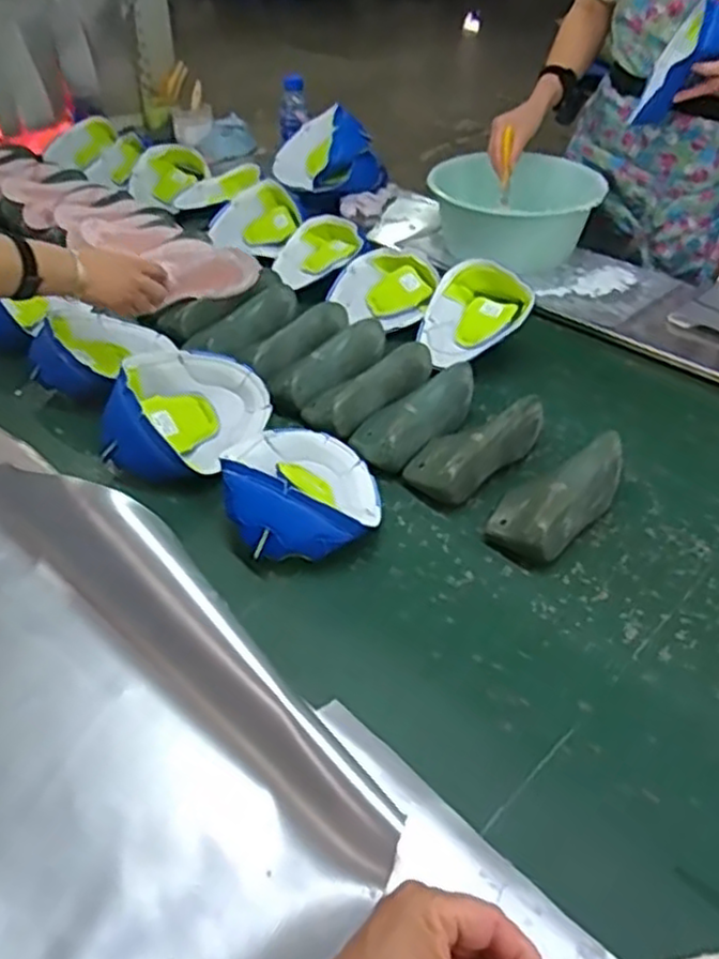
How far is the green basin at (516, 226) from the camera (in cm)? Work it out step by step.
Edge pixels: (426, 186), (608, 186)
Actual size ~ 33.7 cm
Size in the image = 608 - 426 = 182 px
Focal length ~ 750 px
Depth = focal length * actual size / size in the image = 750 * 33.7 / 182 = 138.9 cm
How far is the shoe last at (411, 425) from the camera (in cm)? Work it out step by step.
Edge pixels: (360, 456), (473, 372)
Actual size ~ 18.5 cm
Size in the image = sqrt((473 - 360)**2 + (456 - 372)**2) = 141 px
Depth = focal length * actual size / size in the image = 750 * 18.5 / 141 = 98.4 cm
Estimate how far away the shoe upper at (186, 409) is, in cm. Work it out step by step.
Edge pixels: (101, 417), (270, 417)
Actual size ~ 21.5 cm
Size in the image = 270 - 101 = 169 px
Depth = focal length * actual size / size in the image = 750 * 21.5 / 169 = 95.4 cm
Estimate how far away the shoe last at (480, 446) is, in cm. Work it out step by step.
Edge pixels: (417, 491), (538, 397)
Actual size ~ 19.2 cm
Size in the image = sqrt((538 - 417)**2 + (491 - 397)**2) = 153 px
Depth = focal length * actual size / size in the image = 750 * 19.2 / 153 = 94.1 cm
